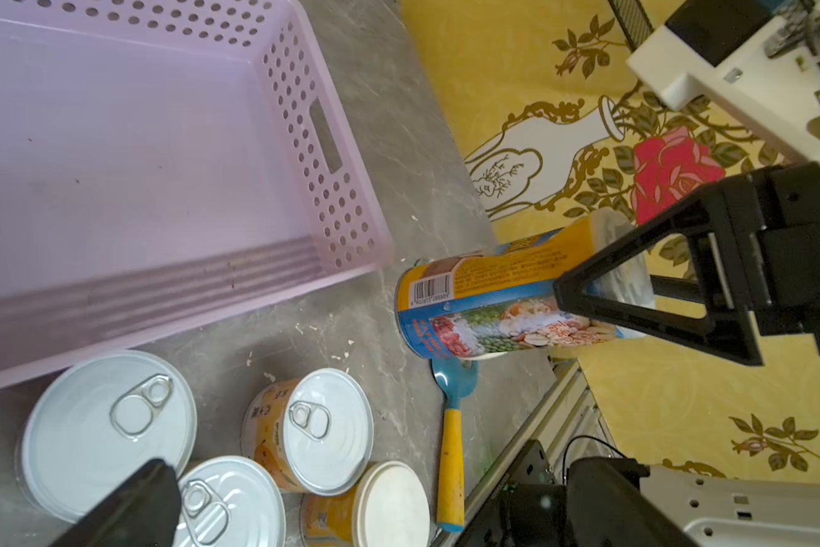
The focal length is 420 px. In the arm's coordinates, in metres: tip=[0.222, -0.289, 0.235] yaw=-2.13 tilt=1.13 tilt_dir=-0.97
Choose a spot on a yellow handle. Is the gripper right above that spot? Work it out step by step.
Yellow handle: at (450, 501)
Going straight down, the gripper lands at: (117, 492)
Offset right in the image ~ 0.280 m
Offset up in the image ~ -0.006 m
Image right, in the arm's axes = (cos(yaw), sin(yaw)) = (cos(-2.13), sin(-2.13)) = (-0.531, -0.848)
Image up, in the arm's axes = (-sin(yaw), cos(yaw)) = (0.848, -0.531)
Move = offset right * image right + offset up * image up = 0.280 * (-0.531, -0.848) + (-0.006) * (0.848, -0.531) = (-0.154, -0.234) m
Goal = tip + move = (0.222, -0.289) + (-0.154, -0.234) = (0.068, -0.523) m
Length of the move = sqrt((-0.154)**2 + (-0.234)**2) = 0.280 m
Lined up (within 0.02 m)? 0.280 >= 0.02, so no
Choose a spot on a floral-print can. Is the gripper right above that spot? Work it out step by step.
Floral-print can: at (475, 304)
Going straight down, the gripper lands at: (117, 492)
Offset right in the image ~ 0.129 m
Offset up in the image ~ 0.091 m
Image right, in the arm's axes = (cos(yaw), sin(yaw)) = (cos(-2.13), sin(-2.13)) = (-0.531, -0.848)
Image up, in the arm's axes = (-sin(yaw), cos(yaw)) = (0.848, -0.531)
Move = offset right * image right + offset up * image up = 0.129 * (-0.531, -0.848) + 0.091 * (0.848, -0.531) = (0.009, -0.158) m
Goal = tip + move = (0.222, -0.289) + (0.009, -0.158) = (0.231, -0.447) m
Length of the move = sqrt(0.009**2 + (-0.158)**2) = 0.158 m
Lined up (within 0.02 m)? 0.158 >= 0.02, so no
